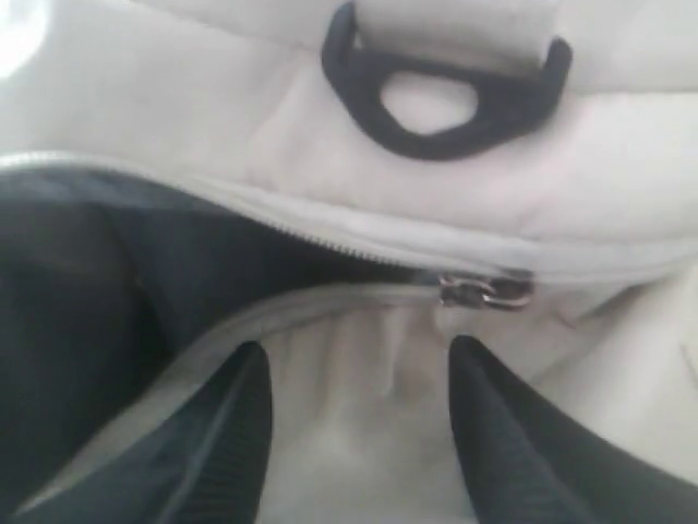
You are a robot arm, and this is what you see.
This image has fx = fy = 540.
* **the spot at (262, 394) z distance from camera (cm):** 11
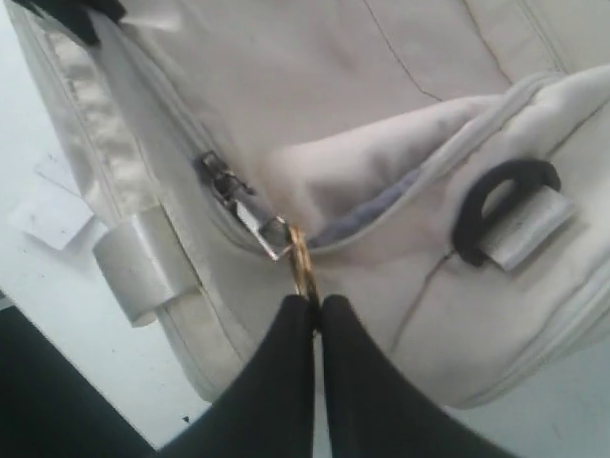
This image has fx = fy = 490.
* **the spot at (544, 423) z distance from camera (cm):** 31
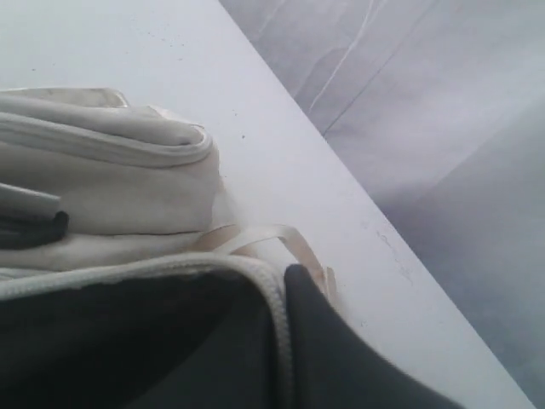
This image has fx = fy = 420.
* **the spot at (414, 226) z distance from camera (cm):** 57
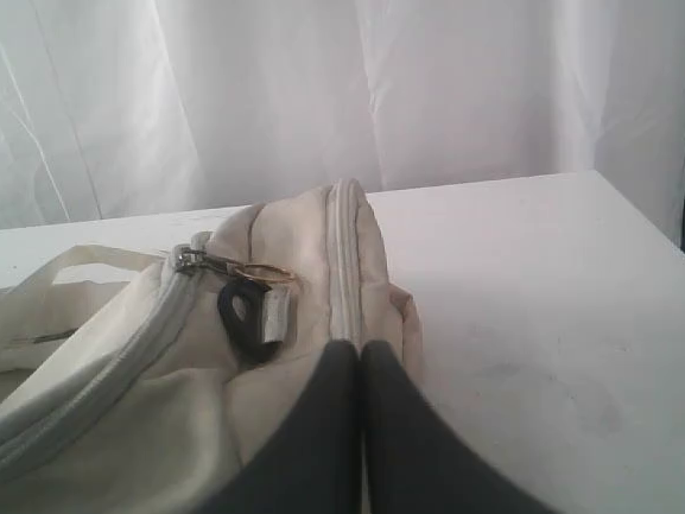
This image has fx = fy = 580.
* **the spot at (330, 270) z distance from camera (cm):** 29
